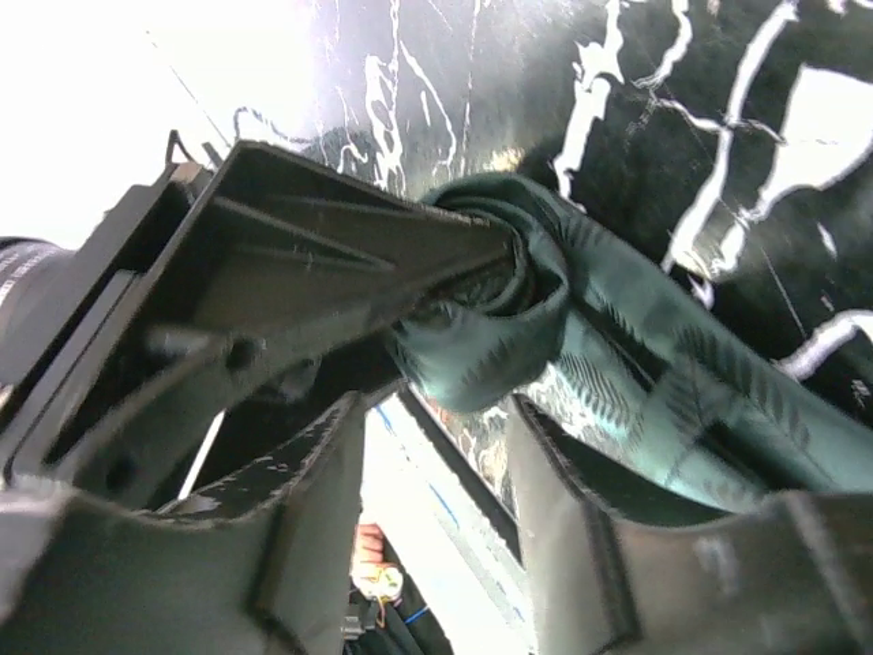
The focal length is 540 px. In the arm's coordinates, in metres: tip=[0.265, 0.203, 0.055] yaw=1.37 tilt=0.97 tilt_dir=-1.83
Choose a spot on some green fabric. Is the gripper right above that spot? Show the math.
Green fabric: at (701, 416)
Going straight down, the gripper lands at: (474, 381)
Gap right in the image ~ 0.050 m
Gap up in the image ~ 0.016 m, ignoring height (the point only appears below the landing spot because of the viewpoint)
Image right, in the arm's axes = (cos(yaw), sin(yaw)) = (cos(1.37), sin(1.37)) = (0.199, 0.980)
Image up, in the arm's axes = (-sin(yaw), cos(yaw)) = (-0.980, 0.199)
Move = gap right * image right + gap up * image up = 0.050 * (0.199, 0.980) + 0.016 * (-0.980, 0.199) = (-0.006, 0.052) m
Goal = tip + move = (0.265, 0.203) + (-0.006, 0.052) = (0.259, 0.255) m
Length of the move = sqrt((-0.006)**2 + 0.052**2) = 0.052 m
Lined up (within 0.02 m)? 0.052 >= 0.02, so no
